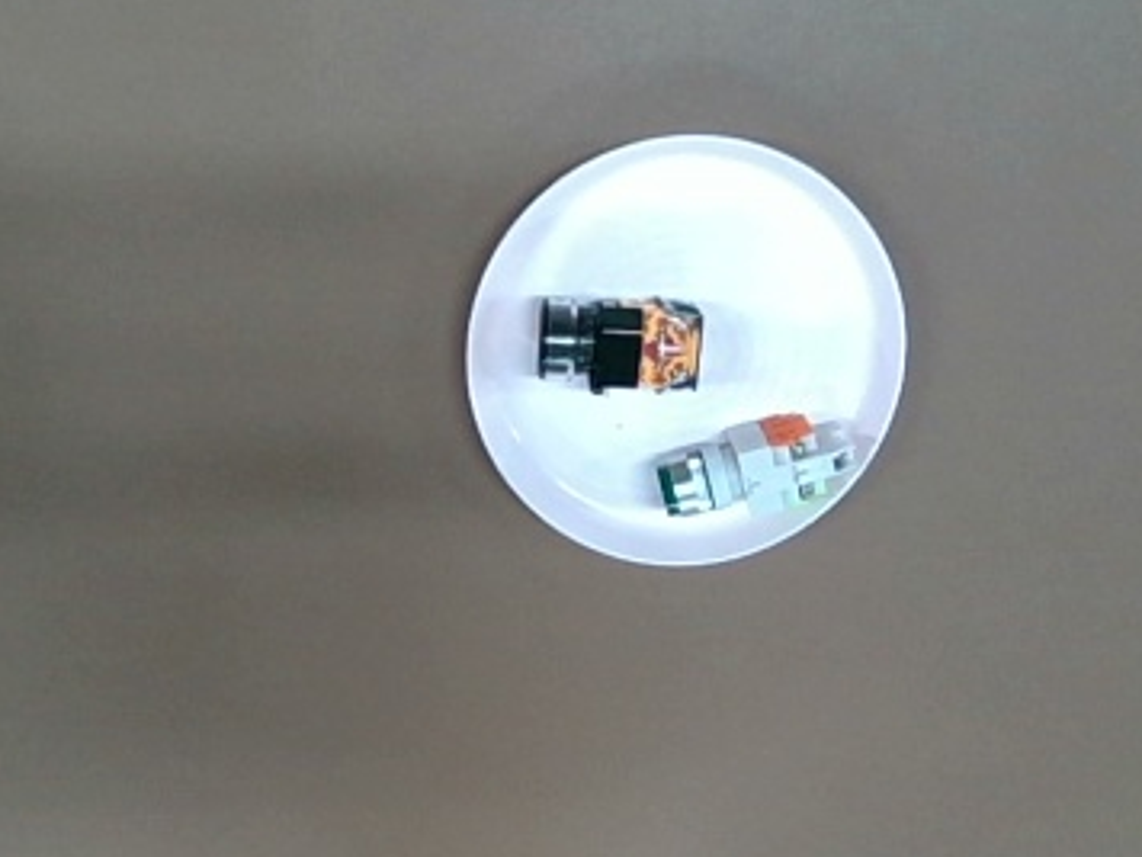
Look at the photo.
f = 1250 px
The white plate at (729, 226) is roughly 184 mm across.
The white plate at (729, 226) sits 515 mm from the camera.
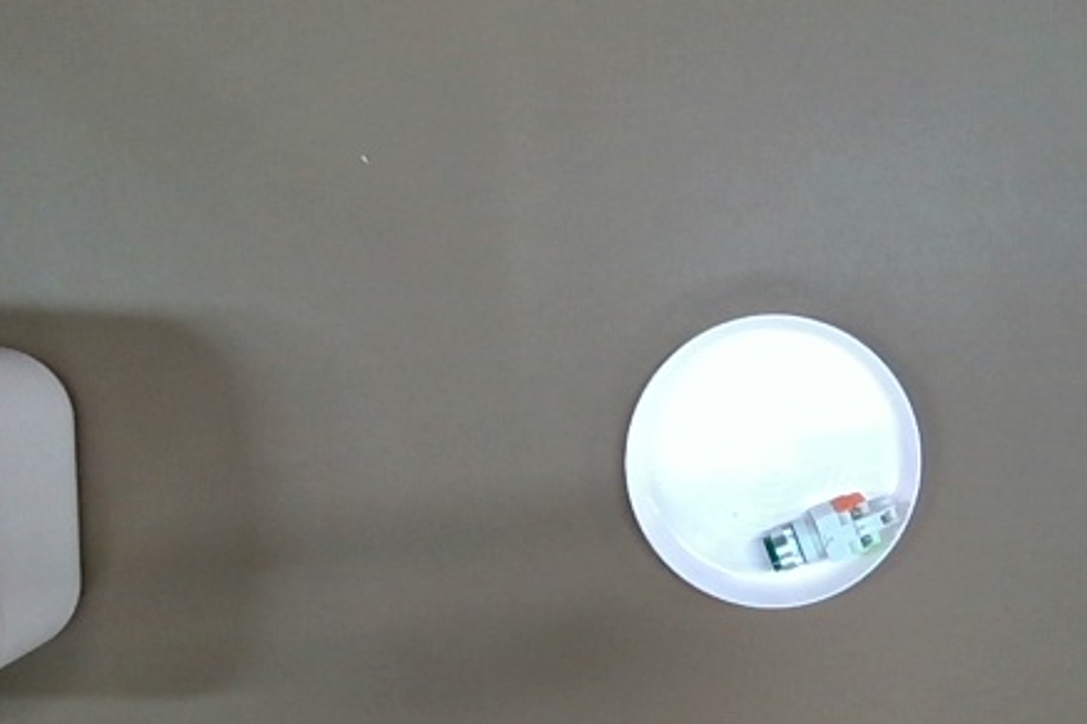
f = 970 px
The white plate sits 613 mm from the camera.
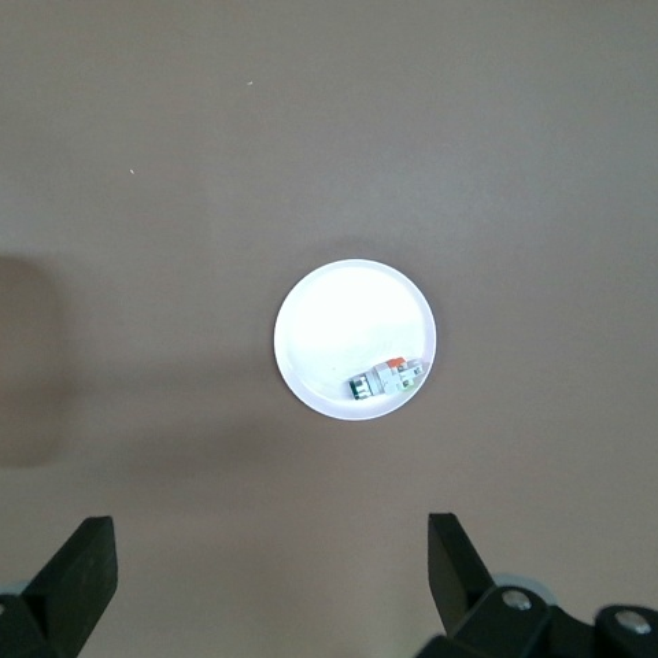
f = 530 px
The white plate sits 616 mm from the camera.
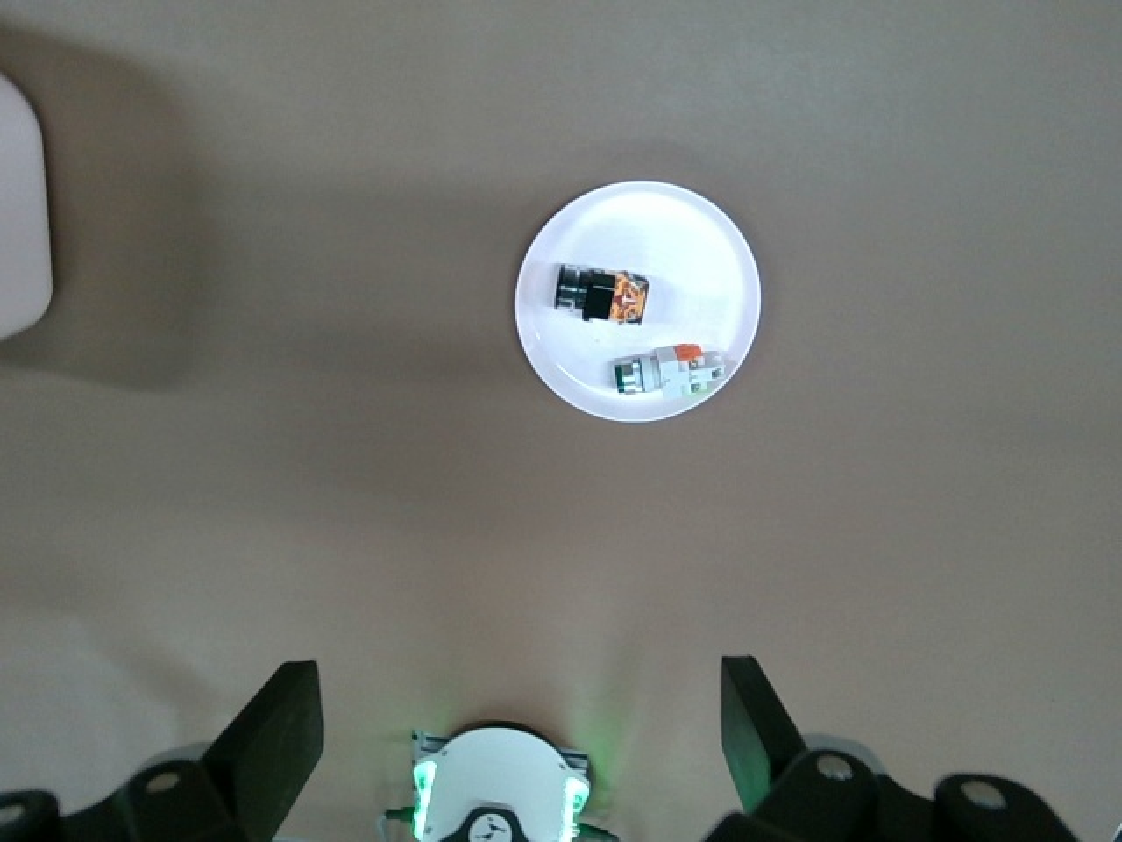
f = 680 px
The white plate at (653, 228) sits 502 mm from the camera.
